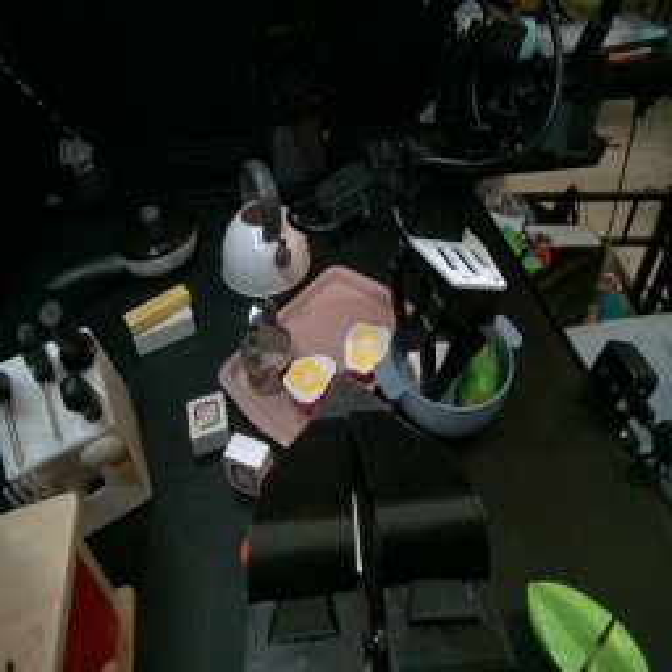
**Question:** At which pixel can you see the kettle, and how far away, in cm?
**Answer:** x=258, y=250, 53.6 centimetres

